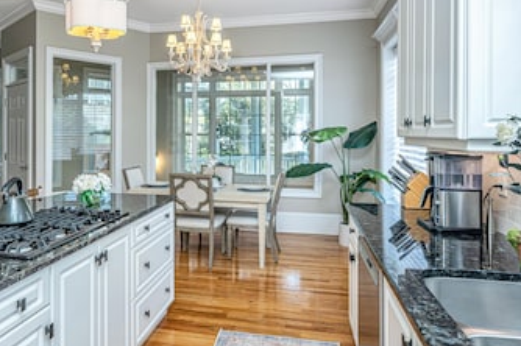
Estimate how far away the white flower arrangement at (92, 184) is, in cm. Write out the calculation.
Opposite edges: (72, 185), (112, 184)
Actual size ≈ 24.0 cm
Size in the image = √((112 − 72)² + (185 − 184)²) = 40 px
Focal length ≈ 420 px
Distance from the camera = focal length × actual size / size in the image = 420 × 24.0 / 40 = 252.0 cm
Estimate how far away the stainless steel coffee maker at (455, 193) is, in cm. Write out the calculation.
Opposite edges: (455, 153), (455, 232)
Actual size ≈ 38.7 cm
Size in the image = 232 − 153 = 79 px
Distance from the camera = focal length × actual size / size in the image = 420 × 38.7 / 79 = 205.7 cm
